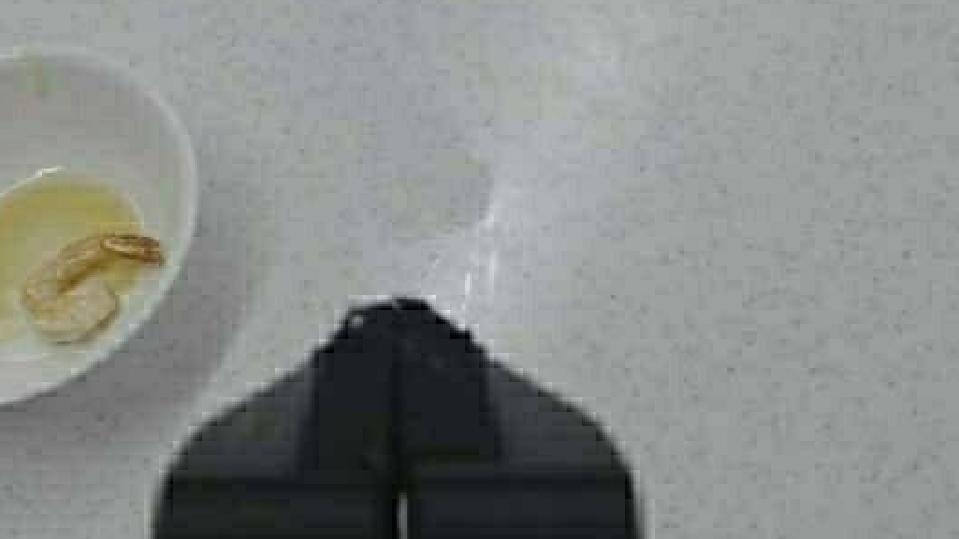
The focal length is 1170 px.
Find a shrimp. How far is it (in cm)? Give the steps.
Location: (66, 303)
Opposite edges: (37, 329), (131, 235)
Span in the image = √((131 − 37)² + (329 − 235)²) = 133 px
True span ≈ 4.8 cm
Depth = focal length × true span / span in the image = 1170 × 4.8 / 133 = 42.2 cm
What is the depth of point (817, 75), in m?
0.457
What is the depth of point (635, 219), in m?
0.439
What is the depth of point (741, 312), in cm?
41.8
